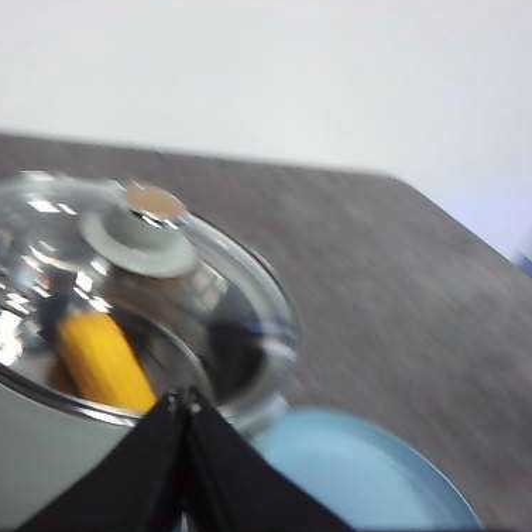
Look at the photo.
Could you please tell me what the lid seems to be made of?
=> Clear glass with a metal rim
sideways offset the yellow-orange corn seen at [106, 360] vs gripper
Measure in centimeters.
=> left by 5.0 cm
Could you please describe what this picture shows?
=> A dark gripper is in front of a pot with a see-through lid and a yellow-orange object inside, next to a light blue round dish on a grey-brown table.
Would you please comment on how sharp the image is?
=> The image is rather soft and blurry overall.
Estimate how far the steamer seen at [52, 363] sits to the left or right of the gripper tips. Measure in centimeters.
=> left by 9.0 cm
